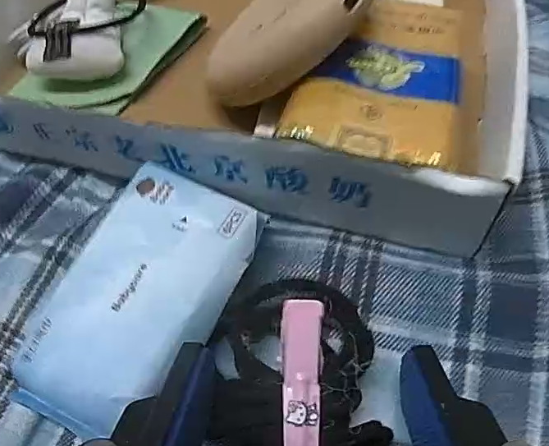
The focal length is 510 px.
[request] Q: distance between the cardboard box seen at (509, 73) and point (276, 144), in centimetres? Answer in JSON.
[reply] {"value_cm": 8.9}
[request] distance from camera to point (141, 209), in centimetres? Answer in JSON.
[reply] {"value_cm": 14.0}
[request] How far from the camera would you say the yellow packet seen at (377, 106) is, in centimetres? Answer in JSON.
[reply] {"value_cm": 15.3}
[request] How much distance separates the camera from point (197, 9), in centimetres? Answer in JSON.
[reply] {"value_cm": 24.1}
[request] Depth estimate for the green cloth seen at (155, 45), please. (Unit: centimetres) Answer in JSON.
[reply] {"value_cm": 21.3}
